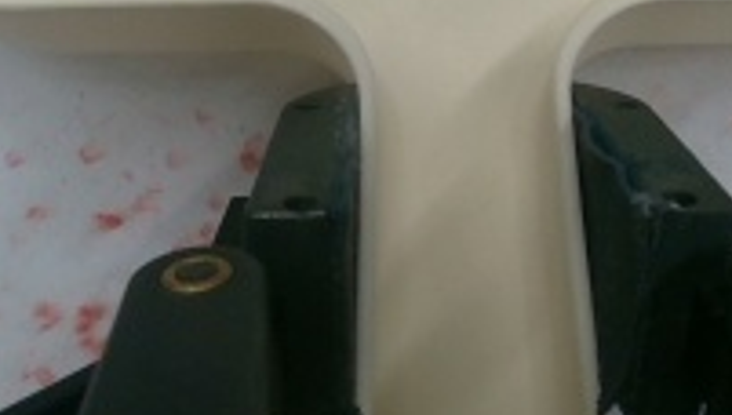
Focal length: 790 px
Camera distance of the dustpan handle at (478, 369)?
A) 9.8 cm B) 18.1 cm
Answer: A
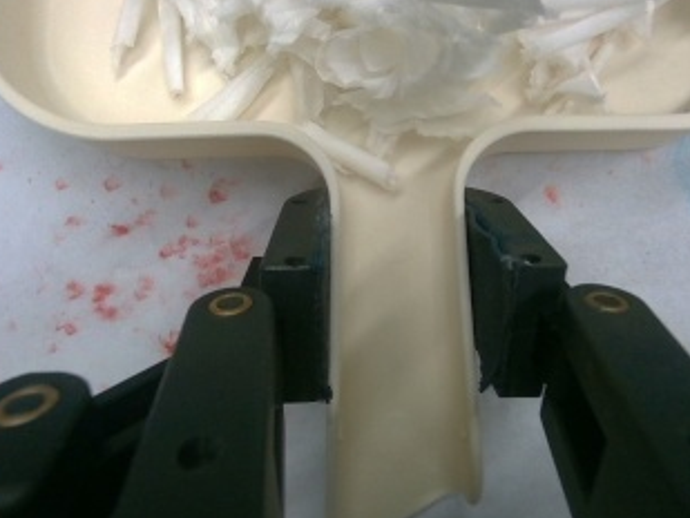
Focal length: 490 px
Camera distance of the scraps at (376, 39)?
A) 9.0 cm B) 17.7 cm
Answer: A
